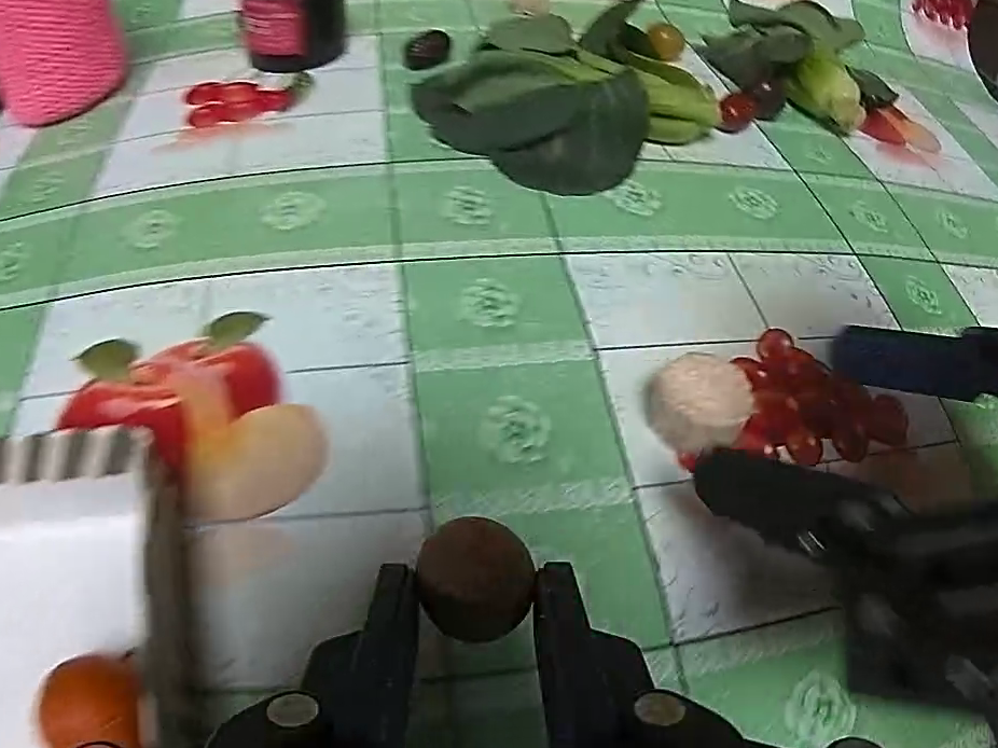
Find the true width of the dark brown ball at pixel [472, 569].
A: 21 mm
B: 43 mm
A: 21 mm
